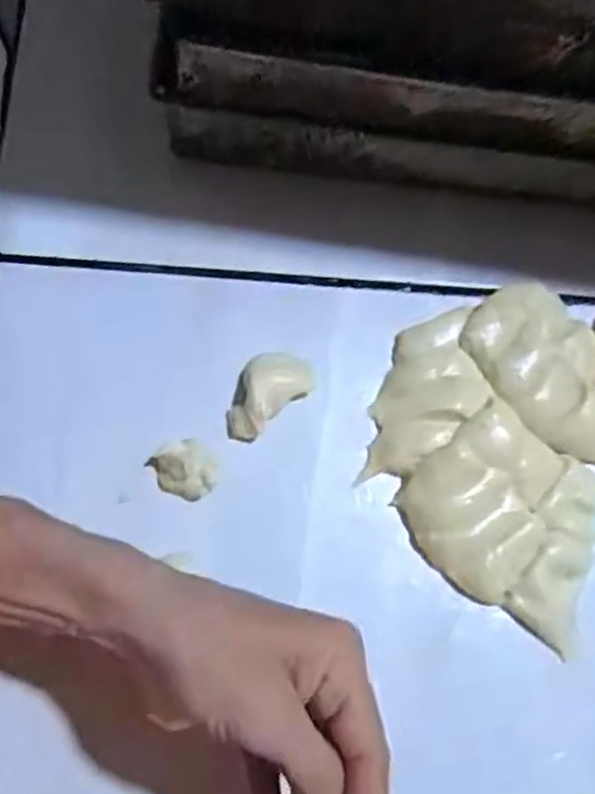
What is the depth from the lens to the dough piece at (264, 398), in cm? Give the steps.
Opposite edges: (227, 435), (309, 364)
Actual size across the view: about 6.3 cm
Apparent size = sqrt((309 - 227)^2 + (435 - 364)^2) = 108 px
Focal length: about 750 px
Distance from the camera = focal length * actual size / apparent size = 750 * 6.3 / 108 = 43.8 cm
